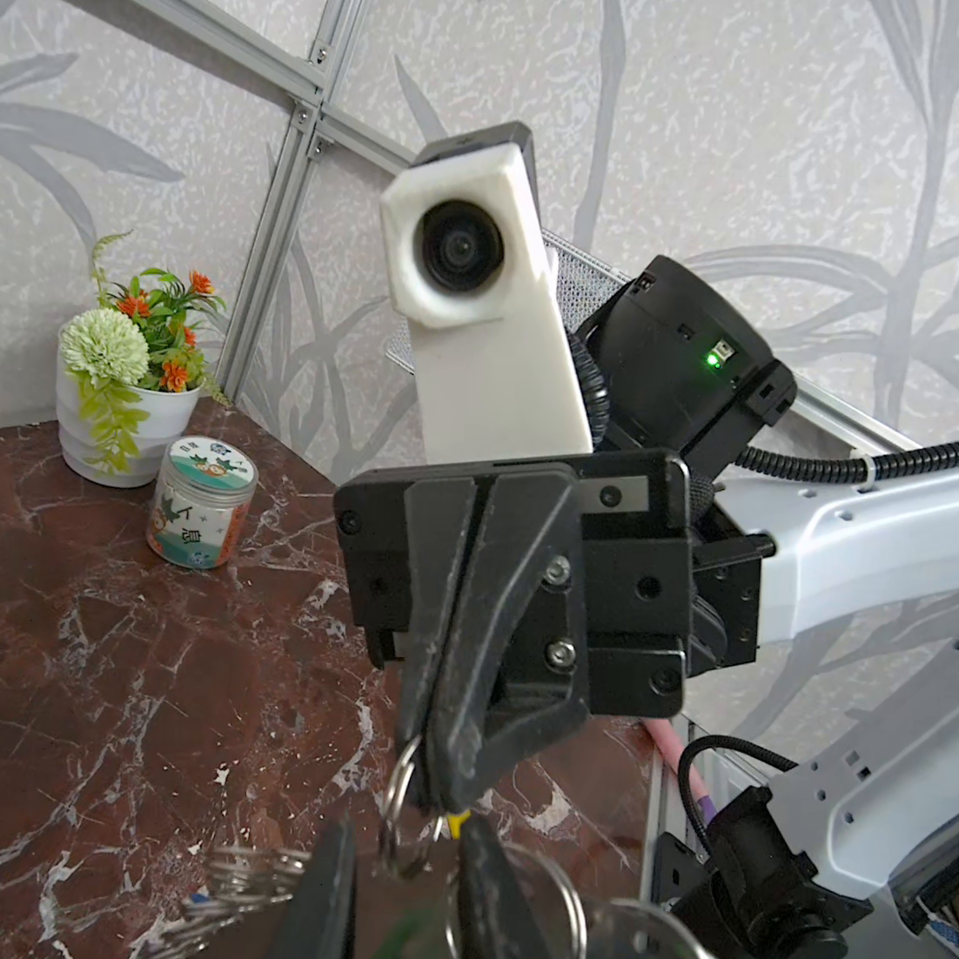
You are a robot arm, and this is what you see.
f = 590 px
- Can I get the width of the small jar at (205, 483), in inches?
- 3.2 in, roughly.
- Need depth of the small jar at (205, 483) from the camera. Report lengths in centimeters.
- 50.8 cm.
